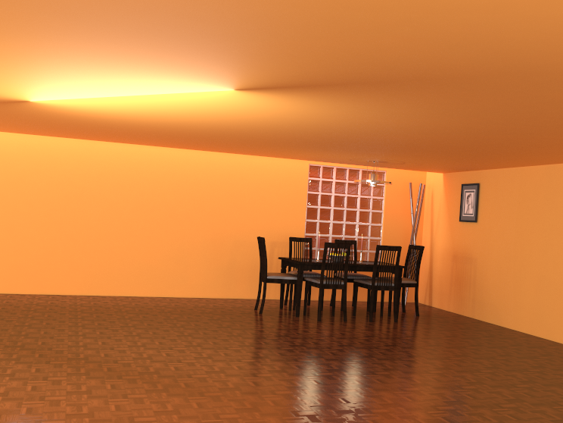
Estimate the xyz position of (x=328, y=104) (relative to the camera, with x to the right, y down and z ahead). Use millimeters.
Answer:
(279, -639, 4014)

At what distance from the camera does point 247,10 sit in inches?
90.4

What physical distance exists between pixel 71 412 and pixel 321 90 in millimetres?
2076

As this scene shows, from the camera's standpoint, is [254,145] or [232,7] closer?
[232,7]

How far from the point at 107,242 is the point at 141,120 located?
278cm

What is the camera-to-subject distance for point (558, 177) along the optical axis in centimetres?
645

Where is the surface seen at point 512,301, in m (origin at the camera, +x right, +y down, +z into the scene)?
(2.44, 0.95, 7.00)

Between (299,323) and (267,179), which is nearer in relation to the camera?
(299,323)

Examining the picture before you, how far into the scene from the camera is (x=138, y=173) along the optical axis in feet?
25.7

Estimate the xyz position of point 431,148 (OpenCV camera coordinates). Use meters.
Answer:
(1.32, -0.56, 5.88)

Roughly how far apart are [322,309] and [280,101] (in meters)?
3.95

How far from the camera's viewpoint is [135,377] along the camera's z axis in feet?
13.4

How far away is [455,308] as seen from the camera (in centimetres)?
803

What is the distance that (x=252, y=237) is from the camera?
824cm

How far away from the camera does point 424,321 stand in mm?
7154

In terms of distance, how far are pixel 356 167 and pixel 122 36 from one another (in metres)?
6.09

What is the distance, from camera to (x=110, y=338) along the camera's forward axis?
5250 millimetres

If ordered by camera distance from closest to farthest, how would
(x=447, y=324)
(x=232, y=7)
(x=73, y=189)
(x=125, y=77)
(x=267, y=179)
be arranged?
(x=232, y=7), (x=125, y=77), (x=447, y=324), (x=73, y=189), (x=267, y=179)

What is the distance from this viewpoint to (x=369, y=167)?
869cm

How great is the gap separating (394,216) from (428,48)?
6.29 metres

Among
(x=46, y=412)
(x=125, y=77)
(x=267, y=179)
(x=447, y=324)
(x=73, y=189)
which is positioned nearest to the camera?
(x=46, y=412)

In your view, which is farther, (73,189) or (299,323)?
(73,189)

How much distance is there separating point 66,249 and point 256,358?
364cm
